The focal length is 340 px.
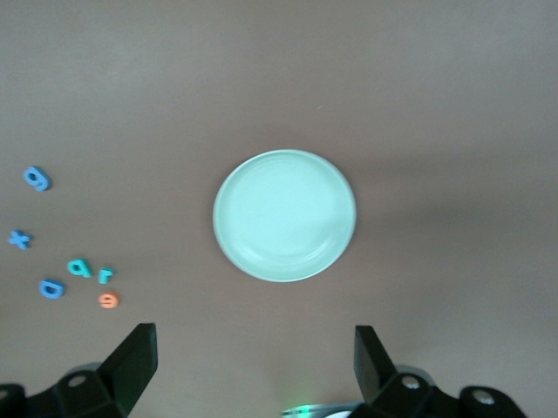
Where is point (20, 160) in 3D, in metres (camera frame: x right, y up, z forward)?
(-0.365, 0.070, 0.469)

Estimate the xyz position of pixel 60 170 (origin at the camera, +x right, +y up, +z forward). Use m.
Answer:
(-0.312, 0.057, 0.474)

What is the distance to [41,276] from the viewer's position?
0.527 metres

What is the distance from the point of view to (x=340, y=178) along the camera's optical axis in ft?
1.524

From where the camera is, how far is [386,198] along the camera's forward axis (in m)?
0.494

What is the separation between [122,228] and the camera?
504 millimetres

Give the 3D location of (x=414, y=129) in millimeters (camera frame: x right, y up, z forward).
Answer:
(184, 112, 463)

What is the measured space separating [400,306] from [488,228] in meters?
0.182

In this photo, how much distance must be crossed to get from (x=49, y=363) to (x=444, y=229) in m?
0.695

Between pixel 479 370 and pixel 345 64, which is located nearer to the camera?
pixel 345 64

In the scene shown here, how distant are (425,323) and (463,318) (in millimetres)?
63

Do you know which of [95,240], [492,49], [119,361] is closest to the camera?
[119,361]

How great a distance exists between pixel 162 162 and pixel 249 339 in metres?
0.324

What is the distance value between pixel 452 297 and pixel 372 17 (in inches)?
17.32

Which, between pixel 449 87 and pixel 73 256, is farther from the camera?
pixel 73 256

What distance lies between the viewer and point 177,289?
0.539 metres

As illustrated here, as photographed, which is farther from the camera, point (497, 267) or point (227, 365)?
point (227, 365)

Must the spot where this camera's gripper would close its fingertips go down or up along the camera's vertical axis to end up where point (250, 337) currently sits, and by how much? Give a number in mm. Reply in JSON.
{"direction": "down", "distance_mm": 156}

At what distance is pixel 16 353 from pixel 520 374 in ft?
2.912

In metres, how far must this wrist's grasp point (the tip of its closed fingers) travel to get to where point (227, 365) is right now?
0.482

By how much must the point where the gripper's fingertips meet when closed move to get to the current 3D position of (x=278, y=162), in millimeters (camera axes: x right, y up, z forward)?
(7, 126, 302)

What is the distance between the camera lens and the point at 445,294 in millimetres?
549

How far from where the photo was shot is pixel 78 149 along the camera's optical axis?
465 millimetres

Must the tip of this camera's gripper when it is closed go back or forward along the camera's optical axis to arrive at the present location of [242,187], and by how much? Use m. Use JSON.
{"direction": "forward", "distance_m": 0.313}

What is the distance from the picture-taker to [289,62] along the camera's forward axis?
0.434 meters

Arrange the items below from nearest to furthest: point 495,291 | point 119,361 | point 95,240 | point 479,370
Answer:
1. point 119,361
2. point 95,240
3. point 495,291
4. point 479,370

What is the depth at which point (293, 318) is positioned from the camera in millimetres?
559
